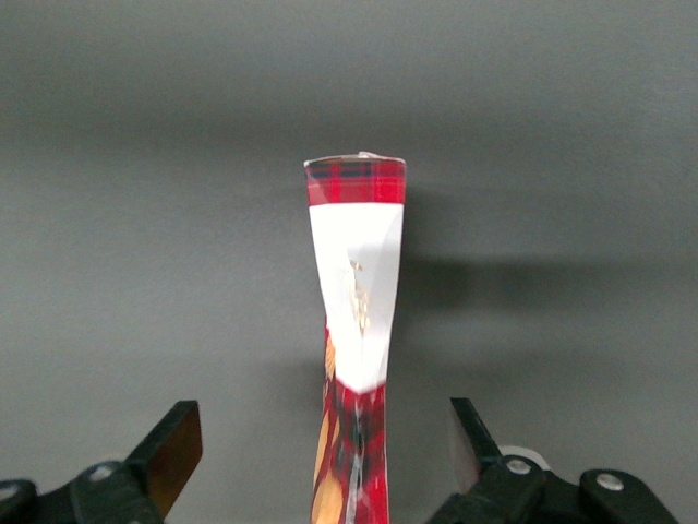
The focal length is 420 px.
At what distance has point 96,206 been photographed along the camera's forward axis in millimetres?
282

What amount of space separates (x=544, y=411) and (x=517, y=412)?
0.017 metres

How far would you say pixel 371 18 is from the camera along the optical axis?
0.263 meters

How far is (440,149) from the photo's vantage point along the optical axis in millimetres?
264

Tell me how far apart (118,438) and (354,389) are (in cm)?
21.4

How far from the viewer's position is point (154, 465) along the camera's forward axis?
4.54 inches

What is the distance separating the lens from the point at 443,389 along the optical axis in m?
0.273

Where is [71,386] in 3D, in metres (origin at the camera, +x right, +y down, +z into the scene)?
(-0.194, 0.082, 0.291)

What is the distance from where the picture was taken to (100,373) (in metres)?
0.289

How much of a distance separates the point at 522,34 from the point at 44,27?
308mm

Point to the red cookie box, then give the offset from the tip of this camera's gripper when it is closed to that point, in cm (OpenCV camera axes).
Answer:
[354,328], offset (1.3, -2.8, 0.6)

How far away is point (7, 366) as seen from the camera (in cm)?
29.3

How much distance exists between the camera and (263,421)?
0.282 m

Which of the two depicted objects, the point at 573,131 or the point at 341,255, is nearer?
the point at 341,255

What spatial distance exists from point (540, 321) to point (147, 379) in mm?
262

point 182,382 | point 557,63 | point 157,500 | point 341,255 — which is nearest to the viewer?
point 157,500

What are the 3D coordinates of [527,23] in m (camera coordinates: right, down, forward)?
(0.107, -0.149, 0.256)

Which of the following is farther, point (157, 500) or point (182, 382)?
point (182, 382)
